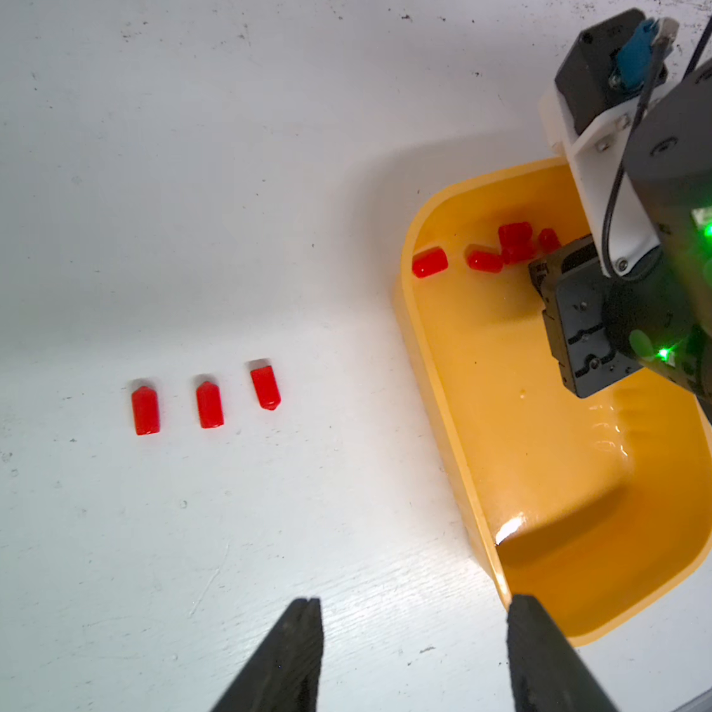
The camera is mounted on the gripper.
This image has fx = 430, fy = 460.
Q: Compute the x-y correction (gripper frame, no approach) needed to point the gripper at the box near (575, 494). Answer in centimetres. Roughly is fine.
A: right 11 centimetres, then down 12 centimetres
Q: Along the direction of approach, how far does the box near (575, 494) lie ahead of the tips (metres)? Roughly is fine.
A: 0.17 metres
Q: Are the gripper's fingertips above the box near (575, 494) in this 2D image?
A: no
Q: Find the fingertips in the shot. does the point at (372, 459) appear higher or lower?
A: higher
